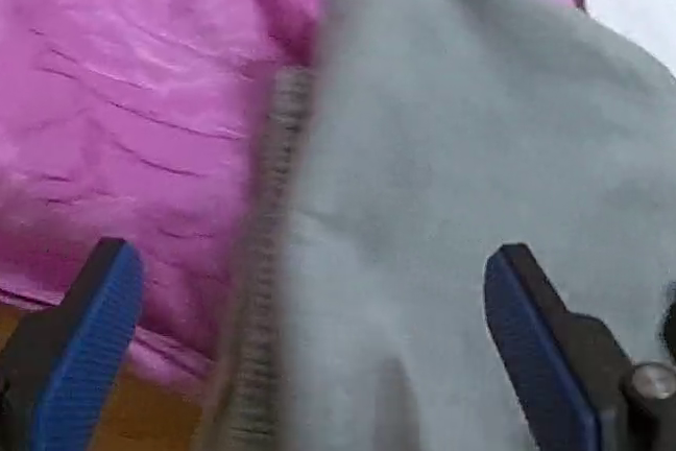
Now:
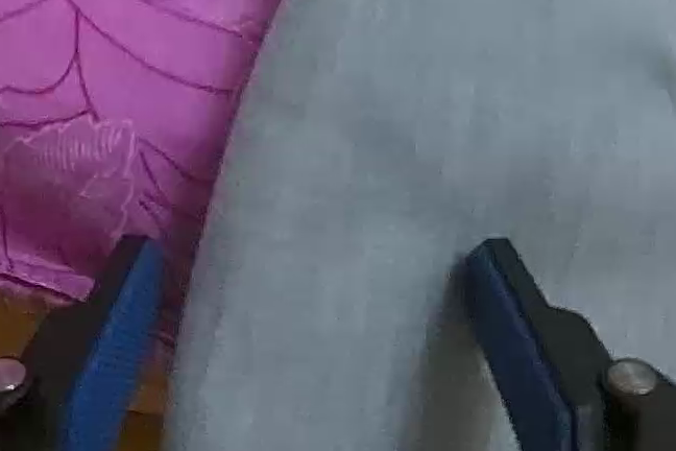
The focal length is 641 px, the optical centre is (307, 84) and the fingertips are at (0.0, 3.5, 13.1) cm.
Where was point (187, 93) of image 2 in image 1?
[179, 180]
